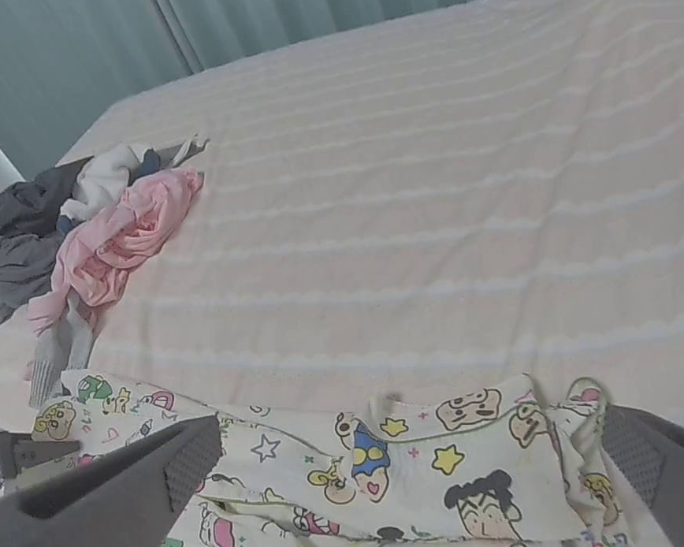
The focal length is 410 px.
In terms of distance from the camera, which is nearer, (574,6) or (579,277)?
(579,277)

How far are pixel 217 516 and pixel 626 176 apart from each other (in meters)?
0.521

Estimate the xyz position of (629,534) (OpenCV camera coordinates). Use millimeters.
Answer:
(186, 187, 215)

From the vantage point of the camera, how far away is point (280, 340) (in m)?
0.442

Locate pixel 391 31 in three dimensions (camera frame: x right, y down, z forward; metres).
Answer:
(0.121, -0.655, 0.983)

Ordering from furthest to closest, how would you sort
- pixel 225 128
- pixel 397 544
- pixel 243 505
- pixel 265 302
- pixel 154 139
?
pixel 154 139
pixel 225 128
pixel 265 302
pixel 243 505
pixel 397 544

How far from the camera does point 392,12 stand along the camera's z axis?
4.202 feet

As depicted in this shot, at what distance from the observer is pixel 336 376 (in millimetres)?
391

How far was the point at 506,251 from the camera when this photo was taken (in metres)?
0.403

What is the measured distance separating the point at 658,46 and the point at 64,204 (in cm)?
96.5

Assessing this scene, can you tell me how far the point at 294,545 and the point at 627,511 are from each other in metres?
0.240

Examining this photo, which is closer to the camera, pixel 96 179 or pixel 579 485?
pixel 579 485

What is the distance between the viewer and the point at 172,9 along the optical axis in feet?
4.439

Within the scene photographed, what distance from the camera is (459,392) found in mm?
337

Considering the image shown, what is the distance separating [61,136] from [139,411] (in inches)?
87.59

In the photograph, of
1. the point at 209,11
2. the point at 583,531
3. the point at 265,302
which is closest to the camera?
the point at 583,531

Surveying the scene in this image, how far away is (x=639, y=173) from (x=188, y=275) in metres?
0.589

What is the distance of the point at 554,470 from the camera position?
22.1 cm

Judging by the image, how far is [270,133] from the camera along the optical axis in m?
0.780

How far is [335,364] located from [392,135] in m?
0.390

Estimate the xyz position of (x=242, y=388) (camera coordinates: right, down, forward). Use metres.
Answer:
(-0.103, 0.119, 0.420)

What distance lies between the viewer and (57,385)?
51.4 centimetres

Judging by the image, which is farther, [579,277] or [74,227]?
[74,227]
